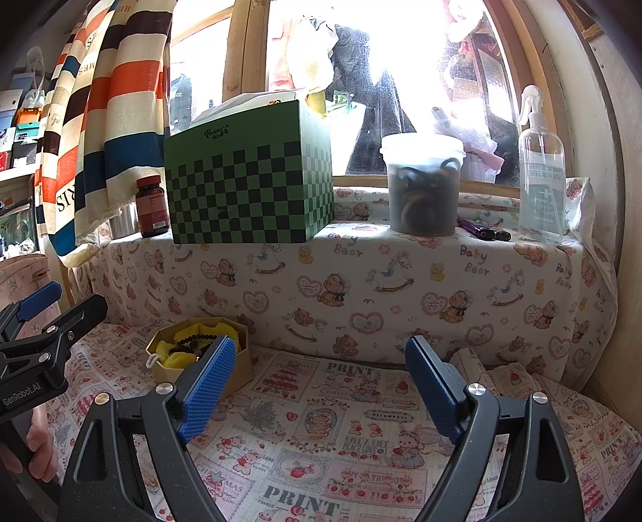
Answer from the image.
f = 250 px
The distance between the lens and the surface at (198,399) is 2.8 in.
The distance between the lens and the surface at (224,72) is 13.9 in.
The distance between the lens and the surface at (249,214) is 8.9 in.
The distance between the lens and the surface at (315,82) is 20.1 in.
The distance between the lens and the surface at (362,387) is 9.2 in.
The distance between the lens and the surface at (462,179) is 13.8 in.
